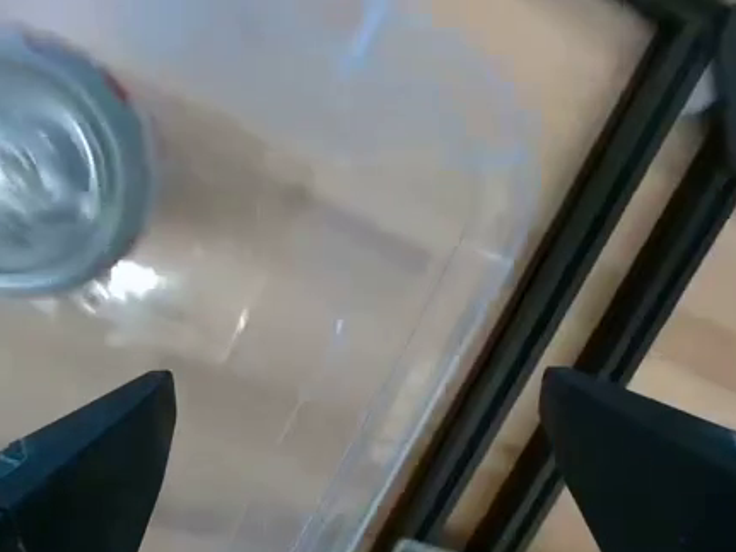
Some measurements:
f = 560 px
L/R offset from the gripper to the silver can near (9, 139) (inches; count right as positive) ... -3.2
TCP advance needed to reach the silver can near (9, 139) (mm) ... 35
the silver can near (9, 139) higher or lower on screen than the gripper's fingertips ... higher
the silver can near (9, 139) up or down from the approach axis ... up
